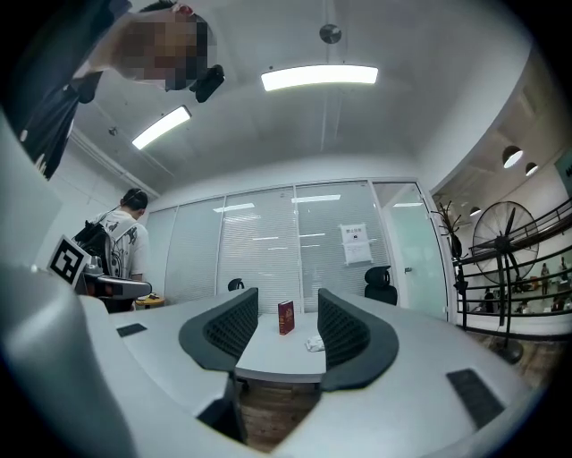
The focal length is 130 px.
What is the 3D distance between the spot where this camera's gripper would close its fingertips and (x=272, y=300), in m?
1.554

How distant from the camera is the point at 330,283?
4.591ft

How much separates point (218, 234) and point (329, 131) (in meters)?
2.469

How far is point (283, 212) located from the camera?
1.785m

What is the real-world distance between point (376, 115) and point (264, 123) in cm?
202.0

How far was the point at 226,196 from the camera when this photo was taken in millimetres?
2042

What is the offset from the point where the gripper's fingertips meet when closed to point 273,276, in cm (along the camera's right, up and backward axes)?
(-13.8, -53.6, -141.7)

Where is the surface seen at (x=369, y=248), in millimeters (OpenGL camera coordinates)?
(978, -258, -1445)

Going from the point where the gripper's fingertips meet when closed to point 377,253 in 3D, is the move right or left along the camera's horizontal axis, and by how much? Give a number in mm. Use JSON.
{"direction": "right", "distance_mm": 1081}

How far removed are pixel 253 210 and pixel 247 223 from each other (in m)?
0.199

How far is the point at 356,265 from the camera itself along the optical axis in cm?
141.4

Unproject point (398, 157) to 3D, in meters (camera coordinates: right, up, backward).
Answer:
(1.910, 1.170, -1.791)

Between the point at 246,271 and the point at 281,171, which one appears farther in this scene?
the point at 281,171

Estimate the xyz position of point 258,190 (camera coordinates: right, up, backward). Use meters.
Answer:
(-0.412, 0.539, -1.964)

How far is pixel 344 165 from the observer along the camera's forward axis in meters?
1.892

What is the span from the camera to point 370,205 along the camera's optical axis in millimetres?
1625

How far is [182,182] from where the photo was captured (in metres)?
2.416

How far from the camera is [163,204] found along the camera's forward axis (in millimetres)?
2346

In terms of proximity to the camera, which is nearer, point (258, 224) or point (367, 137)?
point (258, 224)

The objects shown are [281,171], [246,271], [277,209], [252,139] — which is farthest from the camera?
[252,139]

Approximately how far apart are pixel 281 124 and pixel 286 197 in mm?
1444

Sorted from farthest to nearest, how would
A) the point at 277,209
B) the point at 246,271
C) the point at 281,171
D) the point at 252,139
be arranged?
1. the point at 252,139
2. the point at 281,171
3. the point at 277,209
4. the point at 246,271

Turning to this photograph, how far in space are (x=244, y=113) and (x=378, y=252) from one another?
294.1cm

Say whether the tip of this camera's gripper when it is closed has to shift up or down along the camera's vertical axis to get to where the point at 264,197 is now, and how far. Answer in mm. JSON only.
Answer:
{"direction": "up", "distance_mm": 473}

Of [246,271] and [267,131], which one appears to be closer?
[246,271]

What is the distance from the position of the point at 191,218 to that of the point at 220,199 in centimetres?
62.4

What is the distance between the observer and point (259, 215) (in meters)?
1.830
